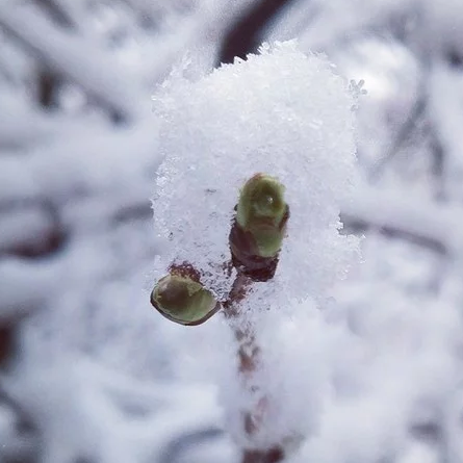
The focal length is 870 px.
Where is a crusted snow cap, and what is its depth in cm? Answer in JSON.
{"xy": [245, 144], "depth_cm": 8.4}
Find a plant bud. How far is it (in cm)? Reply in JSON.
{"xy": [259, 227], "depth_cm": 7.4}
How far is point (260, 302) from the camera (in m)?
0.085
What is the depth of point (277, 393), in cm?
10.8
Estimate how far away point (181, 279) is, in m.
0.078
